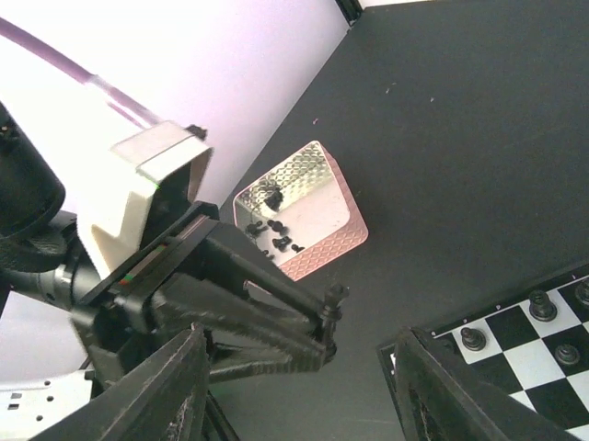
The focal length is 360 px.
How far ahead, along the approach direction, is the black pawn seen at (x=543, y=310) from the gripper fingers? 16.4 cm
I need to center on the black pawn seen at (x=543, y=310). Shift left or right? right
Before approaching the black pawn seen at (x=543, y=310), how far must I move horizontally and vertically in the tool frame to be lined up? 20.2 cm right; 12.2 cm down
